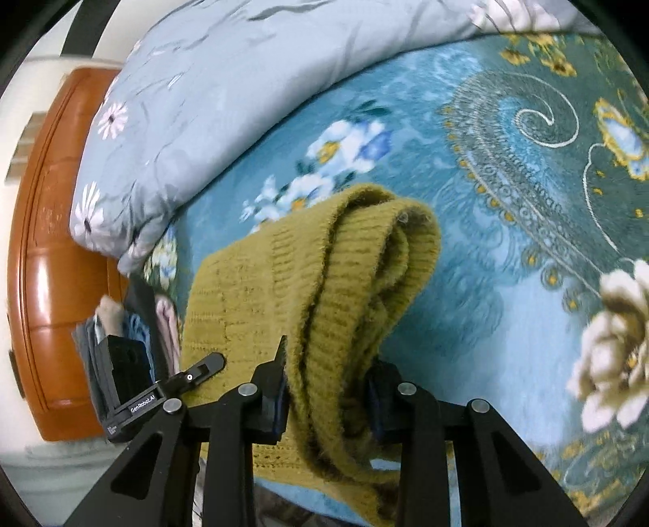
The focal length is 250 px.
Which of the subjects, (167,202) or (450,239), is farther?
(167,202)

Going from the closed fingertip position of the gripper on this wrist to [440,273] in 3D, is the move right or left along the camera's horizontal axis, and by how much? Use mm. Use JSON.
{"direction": "right", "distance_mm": 88}

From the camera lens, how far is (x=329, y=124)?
0.227 metres

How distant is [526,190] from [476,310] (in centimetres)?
9.8

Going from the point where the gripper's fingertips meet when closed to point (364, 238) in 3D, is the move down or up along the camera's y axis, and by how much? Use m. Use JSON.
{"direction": "up", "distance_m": 0.048}

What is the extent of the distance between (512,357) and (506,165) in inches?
5.62

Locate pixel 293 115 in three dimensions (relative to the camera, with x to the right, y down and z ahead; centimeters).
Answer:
(-3.6, -19.4, 25.4)

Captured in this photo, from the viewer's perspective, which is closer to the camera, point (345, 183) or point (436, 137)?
point (436, 137)

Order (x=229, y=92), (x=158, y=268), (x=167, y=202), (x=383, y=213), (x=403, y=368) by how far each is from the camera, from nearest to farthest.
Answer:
(x=383, y=213), (x=403, y=368), (x=229, y=92), (x=167, y=202), (x=158, y=268)

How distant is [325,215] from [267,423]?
70 mm

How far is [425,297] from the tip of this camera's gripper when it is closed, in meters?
0.096

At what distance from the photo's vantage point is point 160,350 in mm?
441

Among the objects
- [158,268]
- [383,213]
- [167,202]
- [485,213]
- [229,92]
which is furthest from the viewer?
[158,268]

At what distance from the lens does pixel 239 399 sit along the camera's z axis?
0.069 m

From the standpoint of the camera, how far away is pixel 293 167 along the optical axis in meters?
0.258

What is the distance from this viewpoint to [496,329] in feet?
0.481

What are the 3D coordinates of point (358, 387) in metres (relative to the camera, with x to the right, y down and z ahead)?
(0.013, 0.042, 0.086)

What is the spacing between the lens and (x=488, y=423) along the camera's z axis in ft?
0.170

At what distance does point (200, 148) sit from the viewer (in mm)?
305

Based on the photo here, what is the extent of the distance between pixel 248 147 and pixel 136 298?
1.304ft

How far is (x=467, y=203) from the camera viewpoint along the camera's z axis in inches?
6.19

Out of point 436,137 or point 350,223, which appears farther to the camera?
point 436,137

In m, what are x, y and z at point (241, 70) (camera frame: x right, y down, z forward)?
(-0.117, -0.294, 0.252)

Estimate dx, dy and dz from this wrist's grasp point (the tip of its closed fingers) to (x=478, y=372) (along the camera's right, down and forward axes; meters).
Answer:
(0.118, 0.038, 0.024)

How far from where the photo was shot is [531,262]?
13.0 cm

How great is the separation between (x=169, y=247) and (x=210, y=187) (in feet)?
0.751

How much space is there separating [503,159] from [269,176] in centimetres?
25.0
